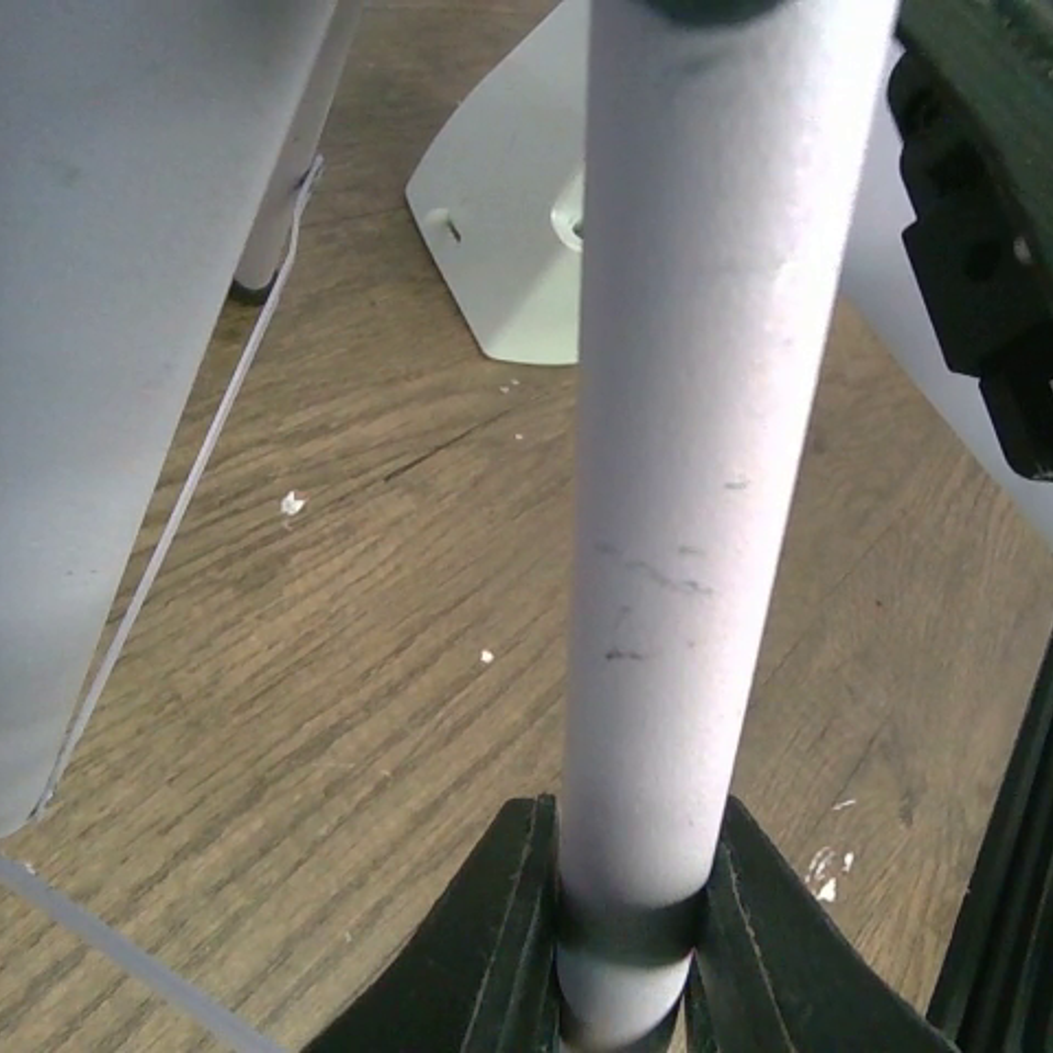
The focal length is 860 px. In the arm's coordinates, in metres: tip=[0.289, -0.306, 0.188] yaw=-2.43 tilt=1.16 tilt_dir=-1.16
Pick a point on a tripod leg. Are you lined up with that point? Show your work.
Tripod leg: at (729, 130)
Going straight down, the gripper lands at: (231, 1018)
Gap right in the picture ≈ -0.040 m, ignoring height (the point only appears right of the landing spot because of the viewpoint)
Gap up in the picture ≈ 0.008 m
Picture right, in the arm's axes = (cos(yaw), sin(yaw)) = (cos(-2.43), sin(-2.43)) = (-0.757, -0.653)
Picture up, in the arm's axes = (-sin(yaw), cos(yaw)) = (0.653, -0.757)
Move = gap right * picture right + gap up * picture up = -0.040 * (-0.757, -0.653) + 0.008 * (0.653, -0.757) = (0.036, 0.020) m
Goal = tip + move = (0.289, -0.306) + (0.036, 0.020) = (0.325, -0.286) m
Length of the move = sqrt(0.036^2 + 0.020^2) = 0.041 m
Lined up (within 0.02 m)? 0.041 >= 0.02, so no
